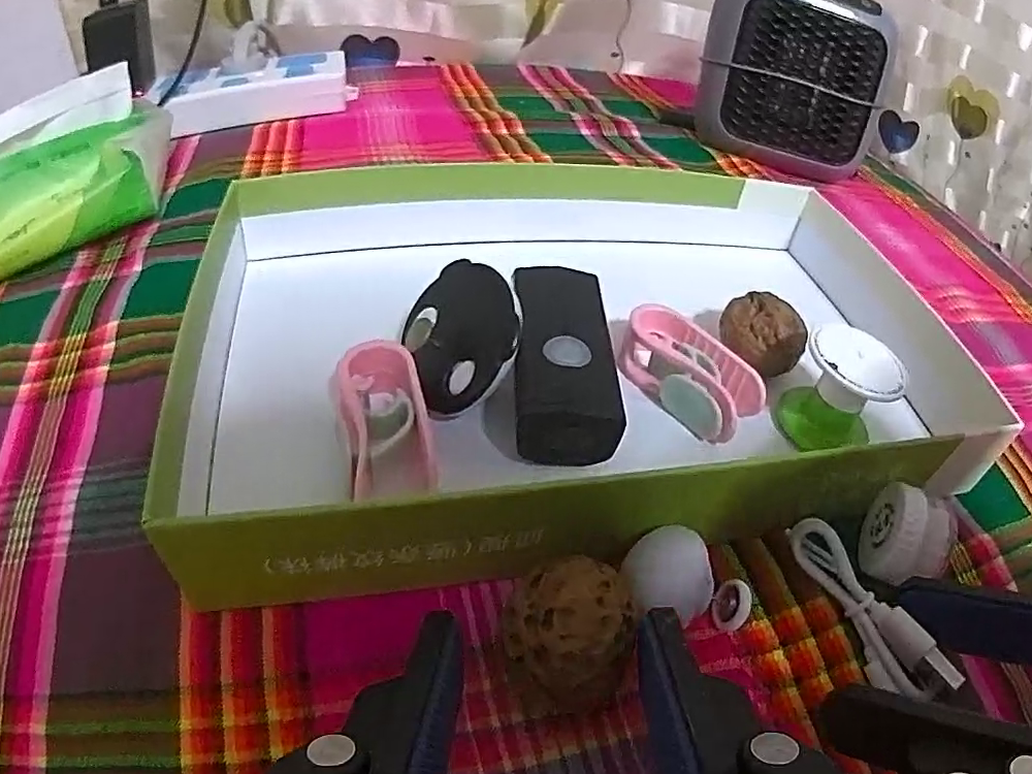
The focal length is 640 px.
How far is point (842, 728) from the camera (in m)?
0.117
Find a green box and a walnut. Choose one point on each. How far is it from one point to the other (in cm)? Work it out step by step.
Green box: at (446, 548), depth: about 13.0 cm
Walnut: at (569, 636), depth: about 11.7 cm
Gap in the image plane: about 2.9 cm
Depth gap = 13.0 - 11.7 = 1.3 cm
Distance = sqrt(gap in the image plane^2 + depth gap^2) = sqrt(2.9^2 + 1.3^2) = 3.2 cm
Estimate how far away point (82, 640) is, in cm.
11.8
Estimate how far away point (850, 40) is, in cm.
28.5
